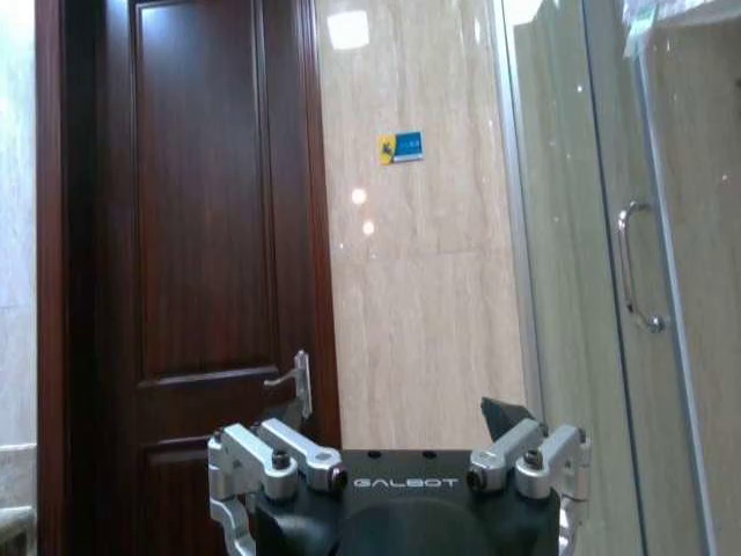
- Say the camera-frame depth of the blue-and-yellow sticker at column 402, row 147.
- Approx. 109.7 centimeters.
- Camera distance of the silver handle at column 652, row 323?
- Approx. 59.2 centimeters.
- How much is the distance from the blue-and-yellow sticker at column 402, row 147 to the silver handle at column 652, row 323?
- Approx. 70.7 centimeters.
